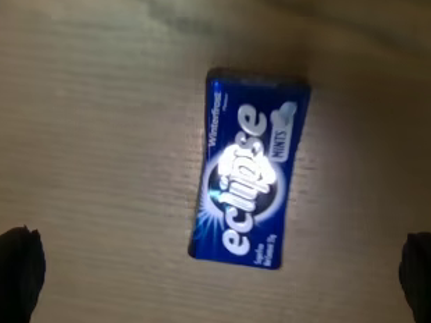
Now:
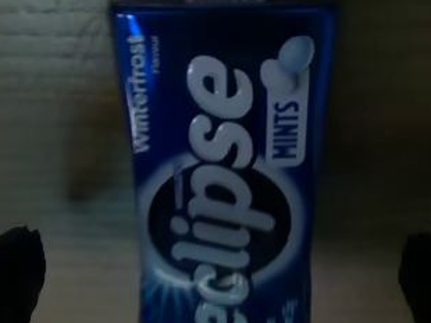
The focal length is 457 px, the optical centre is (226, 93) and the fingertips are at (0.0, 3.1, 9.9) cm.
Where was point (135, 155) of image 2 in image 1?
[208, 146]
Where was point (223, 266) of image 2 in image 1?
[241, 209]
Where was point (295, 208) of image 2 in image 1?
[280, 183]
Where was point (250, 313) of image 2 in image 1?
[251, 239]
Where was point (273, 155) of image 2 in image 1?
[272, 155]
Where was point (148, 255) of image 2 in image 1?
[205, 198]
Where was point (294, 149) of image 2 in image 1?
[282, 153]
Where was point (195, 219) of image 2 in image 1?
[231, 181]
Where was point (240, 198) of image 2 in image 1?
[254, 174]
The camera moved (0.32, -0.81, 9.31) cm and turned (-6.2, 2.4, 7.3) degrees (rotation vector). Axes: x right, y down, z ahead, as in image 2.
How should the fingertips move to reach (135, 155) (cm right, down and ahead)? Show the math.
Same point in image 1: (208, 146)
Lens distortion: small
Without the rotation = (208, 146) rotated by (6.2, -2.4, -7.3) degrees = (193, 100)
Parallax in x = 193 - 135 = 58 px
Pixels from centre = 193 - 226 = -33 px
Depth = (focal length * move right - pixels from centre * move ahead) / parallax = (457 * 0.32 - (-33) * 9.31) / 58 = (146.24 - (-307.23)) / 58 = 453.47 / 58 = 7.8 cm
Right of the camera = (x - centre x) * depth / focal length = (135 - 226) * 7.8 / 457 = -1.6 cm
Down from the camera = (y - centre y) * depth / focal length = (155 - 93) * 7.8 / 457 = 1.1 cm
From the fingertips = (right, down, depth) - fingertips = (-1.6, 1.1, 7.8) - (0.0, 3.1, 9.9) = (-1.6, -2.0, -2.1) cm
Between the fingers? no
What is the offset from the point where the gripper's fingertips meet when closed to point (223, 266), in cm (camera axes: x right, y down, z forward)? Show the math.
Same point in image 1: (241, 209)
Lens distortion: small
Without the rotation = (241, 209) rotated by (6.2, -2.4, -7.3) degrees = (233, 156)
Parallax in y = 156 - 266 = -110 px
Pixels from centre = 156 - 93 = 63 px
Depth = (focal length * move down - pixels from centre * move ahead) / parallax = (457 * (-0.81) - 63 * 9.31) / (-110) = (-370.17 - 586.53) / (-110) = -956.7 / (-110) = 8.7 cm
Right of the camera = (x - centre x) * depth / focal length = (223 - 226) * 8.7 / 457 = -0.1 cm
Down from the camera = (y - centre y) * depth / focal length = (266 - 93) * 8.7 / 457 = 3.3 cm
From the fingertips = (right, down, depth) - fingertips = (-0.1, 3.3, 8.7) - (0.0, 3.1, 9.9) = (-0.1, 0.2, -1.2) cm
Between the fingers? yes
